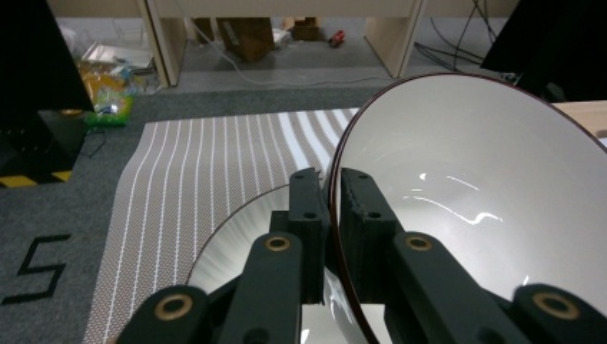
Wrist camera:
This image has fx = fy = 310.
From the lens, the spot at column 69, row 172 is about 108.7 centimeters away.
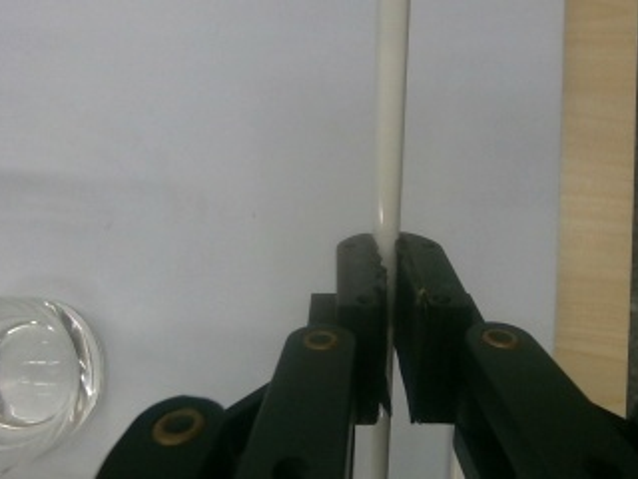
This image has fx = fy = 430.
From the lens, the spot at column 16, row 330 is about 19.4 centimeters away.
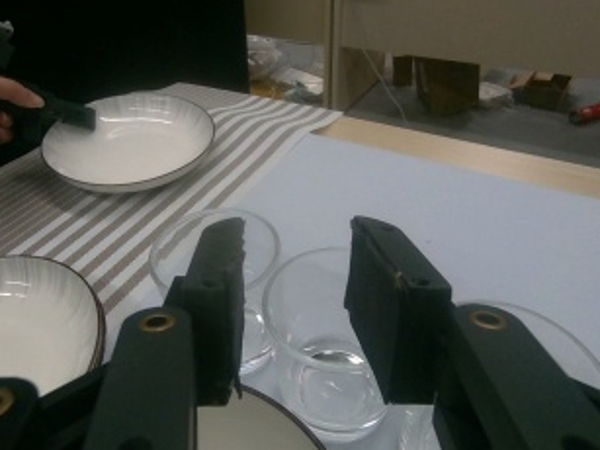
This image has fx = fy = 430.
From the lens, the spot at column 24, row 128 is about 41.0 centimeters away.
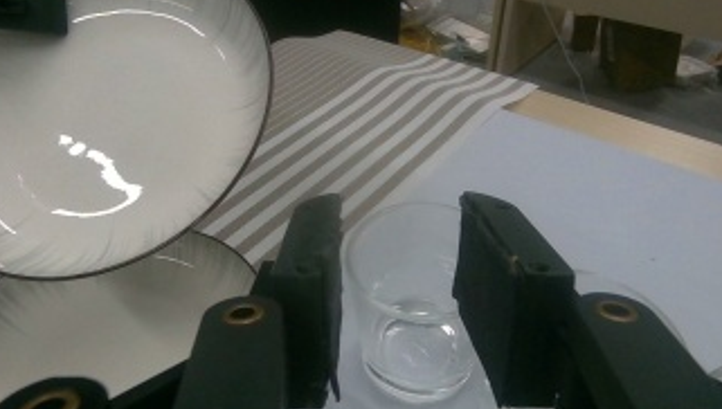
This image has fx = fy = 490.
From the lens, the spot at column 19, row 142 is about 25.6 centimeters away.
